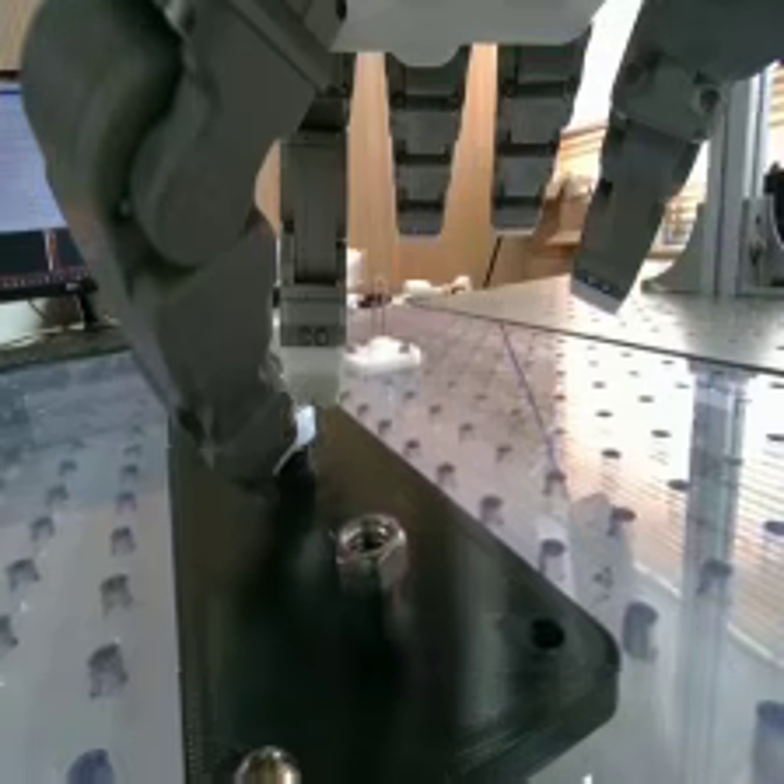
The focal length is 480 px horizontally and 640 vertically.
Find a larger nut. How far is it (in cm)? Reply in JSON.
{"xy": [372, 558], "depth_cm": 8.1}
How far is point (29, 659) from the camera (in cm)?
10.1
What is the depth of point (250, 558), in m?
0.11
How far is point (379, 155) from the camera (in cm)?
268.8
